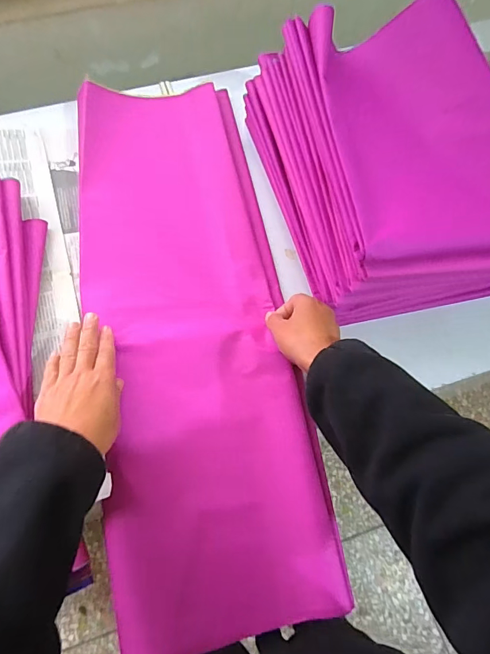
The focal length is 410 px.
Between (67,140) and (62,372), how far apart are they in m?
0.37

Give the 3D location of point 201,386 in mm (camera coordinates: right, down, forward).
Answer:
(-52, 69, 477)

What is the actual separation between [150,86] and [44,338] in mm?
428

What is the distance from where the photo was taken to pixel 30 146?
1.837 feet

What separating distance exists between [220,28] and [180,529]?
0.72 meters

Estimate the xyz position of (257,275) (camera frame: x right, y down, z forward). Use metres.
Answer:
(0.017, -0.068, 0.534)

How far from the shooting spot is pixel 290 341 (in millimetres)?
429

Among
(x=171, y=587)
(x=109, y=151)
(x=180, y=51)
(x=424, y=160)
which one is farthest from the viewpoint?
(x=180, y=51)

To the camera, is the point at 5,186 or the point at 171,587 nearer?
the point at 171,587

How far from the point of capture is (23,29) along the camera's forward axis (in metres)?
0.56

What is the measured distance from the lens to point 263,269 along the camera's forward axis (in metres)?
0.54

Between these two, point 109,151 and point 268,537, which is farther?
point 109,151

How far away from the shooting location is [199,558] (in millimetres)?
422

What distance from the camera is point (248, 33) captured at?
0.65 metres

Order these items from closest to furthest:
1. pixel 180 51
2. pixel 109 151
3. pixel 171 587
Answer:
pixel 171 587
pixel 109 151
pixel 180 51

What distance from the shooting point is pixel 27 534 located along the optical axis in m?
0.26

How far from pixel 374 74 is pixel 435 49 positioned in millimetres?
71

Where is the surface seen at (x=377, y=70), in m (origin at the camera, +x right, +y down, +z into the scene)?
(0.168, -0.324, 0.514)

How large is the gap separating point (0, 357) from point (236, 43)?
61.0 centimetres

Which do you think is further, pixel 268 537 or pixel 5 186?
pixel 5 186

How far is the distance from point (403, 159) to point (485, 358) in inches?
10.78

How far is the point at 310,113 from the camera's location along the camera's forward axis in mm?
466

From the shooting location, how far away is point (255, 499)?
451 millimetres
